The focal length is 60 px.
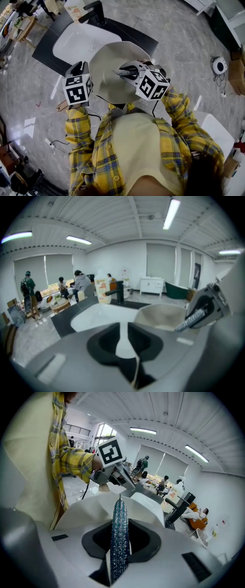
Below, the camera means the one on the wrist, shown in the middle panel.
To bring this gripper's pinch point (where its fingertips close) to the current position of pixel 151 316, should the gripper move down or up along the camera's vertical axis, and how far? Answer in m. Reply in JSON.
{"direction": "down", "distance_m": 0.050}

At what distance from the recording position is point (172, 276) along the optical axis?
228.9 centimetres

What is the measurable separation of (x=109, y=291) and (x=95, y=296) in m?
0.34

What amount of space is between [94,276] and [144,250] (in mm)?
3275

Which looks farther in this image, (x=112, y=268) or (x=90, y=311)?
(x=112, y=268)

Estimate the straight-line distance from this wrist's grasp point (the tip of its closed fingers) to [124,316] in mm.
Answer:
335

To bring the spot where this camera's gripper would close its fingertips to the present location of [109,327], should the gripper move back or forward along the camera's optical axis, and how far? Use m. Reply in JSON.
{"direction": "back", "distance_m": 0.036}

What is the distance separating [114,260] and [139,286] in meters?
1.94

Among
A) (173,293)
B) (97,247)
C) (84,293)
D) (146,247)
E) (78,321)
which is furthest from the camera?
(97,247)

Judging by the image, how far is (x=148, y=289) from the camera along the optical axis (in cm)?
239.9

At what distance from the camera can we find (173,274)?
2235 millimetres

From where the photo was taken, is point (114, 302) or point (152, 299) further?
point (152, 299)

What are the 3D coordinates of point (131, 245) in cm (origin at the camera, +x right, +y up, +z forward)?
(40.8, 243.3, 235.3)

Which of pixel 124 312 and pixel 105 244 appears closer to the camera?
pixel 124 312

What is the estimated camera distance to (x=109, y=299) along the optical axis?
0.46 metres

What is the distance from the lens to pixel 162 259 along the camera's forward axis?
220.1cm

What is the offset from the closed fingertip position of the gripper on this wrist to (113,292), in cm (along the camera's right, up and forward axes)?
(-7.0, 6.2, 26.8)

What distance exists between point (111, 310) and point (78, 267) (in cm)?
408.0

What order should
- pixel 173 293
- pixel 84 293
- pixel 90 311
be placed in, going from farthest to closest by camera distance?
pixel 173 293
pixel 84 293
pixel 90 311

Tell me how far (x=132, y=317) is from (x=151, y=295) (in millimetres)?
2323

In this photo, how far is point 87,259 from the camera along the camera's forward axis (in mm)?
3240

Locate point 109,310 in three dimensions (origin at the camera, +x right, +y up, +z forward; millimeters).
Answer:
(-112, -138, 457)

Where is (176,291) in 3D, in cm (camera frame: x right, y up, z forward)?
(202.6, 7.7, 170.9)

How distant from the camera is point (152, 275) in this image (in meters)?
2.59

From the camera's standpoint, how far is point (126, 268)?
2.80 metres

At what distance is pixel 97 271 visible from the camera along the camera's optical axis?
3.33m

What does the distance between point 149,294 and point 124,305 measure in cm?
242.7
